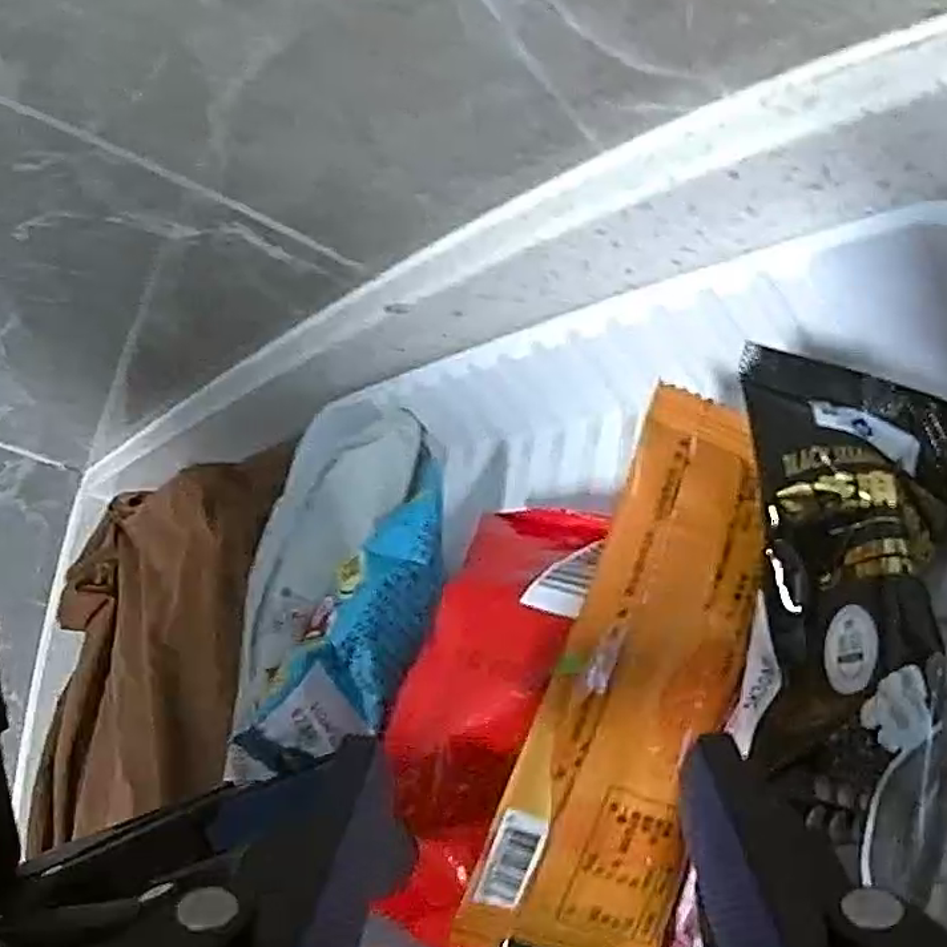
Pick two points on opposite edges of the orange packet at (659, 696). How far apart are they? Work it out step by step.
Actual size: about 3.6 cm
Edges: (558, 662), (725, 718)
Size in pixels = sqrt((725 - 558)^2 + (718 - 662)^2) = 176 px
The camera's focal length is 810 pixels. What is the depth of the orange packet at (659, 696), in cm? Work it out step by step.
Distance = focal length * actual size / size in pixels = 810 * 3.6 / 176 = 16.6 cm
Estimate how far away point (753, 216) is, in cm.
18.6
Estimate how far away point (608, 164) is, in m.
0.202
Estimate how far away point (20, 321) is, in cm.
34.2
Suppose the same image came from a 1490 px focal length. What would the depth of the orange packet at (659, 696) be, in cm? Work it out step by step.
Distance = focal length * actual size / size in pixels = 1490 * 3.6 / 176 = 30.5 cm
